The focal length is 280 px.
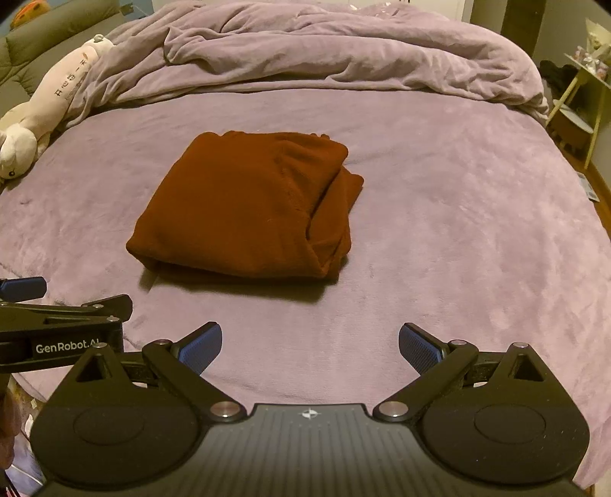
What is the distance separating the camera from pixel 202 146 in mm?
379

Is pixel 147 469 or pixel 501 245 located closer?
pixel 147 469

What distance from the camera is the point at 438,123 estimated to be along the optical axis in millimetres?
471

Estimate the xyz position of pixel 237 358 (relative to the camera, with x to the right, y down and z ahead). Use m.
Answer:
(-0.067, 0.094, 0.251)

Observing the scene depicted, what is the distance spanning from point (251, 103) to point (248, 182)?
33.7cm

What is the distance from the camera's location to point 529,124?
1.678 ft

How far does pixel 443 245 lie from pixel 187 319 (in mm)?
300

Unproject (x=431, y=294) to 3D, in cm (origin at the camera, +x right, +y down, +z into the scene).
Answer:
(12.9, 3.8, 28.0)

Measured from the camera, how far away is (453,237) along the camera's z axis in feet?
1.053

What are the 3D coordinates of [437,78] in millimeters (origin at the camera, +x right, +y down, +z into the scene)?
(310, -431, 535)

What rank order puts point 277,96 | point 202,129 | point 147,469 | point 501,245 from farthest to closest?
point 277,96 > point 202,129 > point 501,245 > point 147,469

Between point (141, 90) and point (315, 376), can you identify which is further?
point (141, 90)

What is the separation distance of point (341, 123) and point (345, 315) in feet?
1.187

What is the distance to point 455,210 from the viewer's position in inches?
13.71

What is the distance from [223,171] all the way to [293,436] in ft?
1.059

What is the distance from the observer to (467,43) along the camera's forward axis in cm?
50.2

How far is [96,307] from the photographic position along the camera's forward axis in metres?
0.125

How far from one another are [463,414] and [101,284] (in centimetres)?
39.6

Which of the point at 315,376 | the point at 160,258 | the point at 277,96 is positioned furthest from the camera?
the point at 277,96

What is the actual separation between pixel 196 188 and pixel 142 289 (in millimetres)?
137

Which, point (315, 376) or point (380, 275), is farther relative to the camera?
point (380, 275)

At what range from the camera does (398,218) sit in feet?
1.122

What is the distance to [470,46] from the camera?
1.658ft
